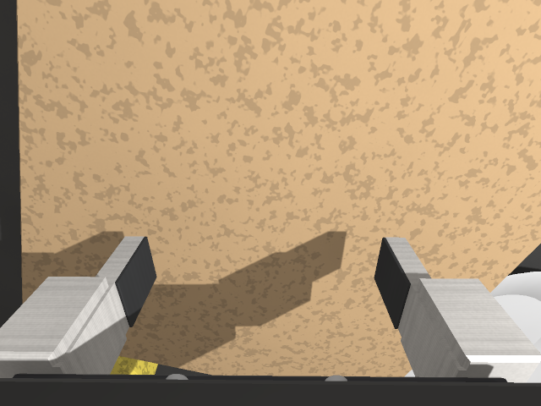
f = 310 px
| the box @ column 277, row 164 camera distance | 12 centimeters |
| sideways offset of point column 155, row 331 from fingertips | Left by 6 centimeters |
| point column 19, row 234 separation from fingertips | 17 centimeters |
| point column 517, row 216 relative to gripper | Right by 11 centimeters, up by 1 centimeter, forward by 2 centimeters |
